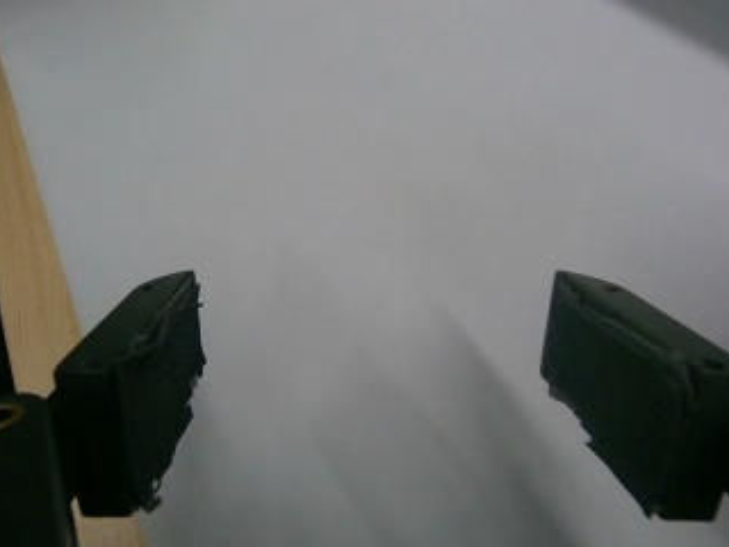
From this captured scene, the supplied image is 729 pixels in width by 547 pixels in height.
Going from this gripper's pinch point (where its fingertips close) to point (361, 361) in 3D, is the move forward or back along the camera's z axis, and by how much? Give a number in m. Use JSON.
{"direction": "forward", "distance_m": 0.023}

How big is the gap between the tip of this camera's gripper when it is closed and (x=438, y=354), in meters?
0.033

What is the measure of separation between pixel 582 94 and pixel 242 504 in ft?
0.557

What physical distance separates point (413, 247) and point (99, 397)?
10.5 cm

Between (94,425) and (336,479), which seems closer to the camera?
(94,425)

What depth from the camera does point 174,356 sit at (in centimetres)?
8.1

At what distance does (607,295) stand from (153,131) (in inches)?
6.72

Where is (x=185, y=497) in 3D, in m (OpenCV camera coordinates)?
(-0.045, 0.057, 0.122)

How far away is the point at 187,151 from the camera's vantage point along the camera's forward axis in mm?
181

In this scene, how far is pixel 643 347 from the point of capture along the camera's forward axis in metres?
0.073

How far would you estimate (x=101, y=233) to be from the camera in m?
0.165

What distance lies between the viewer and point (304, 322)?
0.470ft

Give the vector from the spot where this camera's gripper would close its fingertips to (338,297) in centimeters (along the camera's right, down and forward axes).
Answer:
(-0.9, 0.1, 3.3)

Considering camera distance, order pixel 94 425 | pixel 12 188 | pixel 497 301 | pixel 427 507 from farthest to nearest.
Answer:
pixel 12 188 → pixel 497 301 → pixel 427 507 → pixel 94 425

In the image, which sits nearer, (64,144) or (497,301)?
(497,301)

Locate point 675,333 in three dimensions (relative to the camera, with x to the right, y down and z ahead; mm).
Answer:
(44, 9, 74)

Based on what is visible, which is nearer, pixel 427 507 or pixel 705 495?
pixel 705 495

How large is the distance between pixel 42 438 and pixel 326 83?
16.7cm

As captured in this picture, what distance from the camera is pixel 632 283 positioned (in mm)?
141

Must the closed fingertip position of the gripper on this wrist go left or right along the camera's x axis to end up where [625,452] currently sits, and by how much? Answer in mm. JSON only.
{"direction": "right", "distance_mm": 38}

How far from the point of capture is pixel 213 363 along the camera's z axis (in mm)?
139

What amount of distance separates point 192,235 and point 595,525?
13.7 cm

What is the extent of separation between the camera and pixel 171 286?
0.089m

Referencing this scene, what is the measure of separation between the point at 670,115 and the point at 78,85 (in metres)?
0.230

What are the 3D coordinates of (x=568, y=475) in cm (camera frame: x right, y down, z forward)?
(4.7, 4.7, 11.8)

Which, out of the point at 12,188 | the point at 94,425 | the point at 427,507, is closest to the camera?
the point at 94,425

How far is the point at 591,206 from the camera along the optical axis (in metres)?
0.155
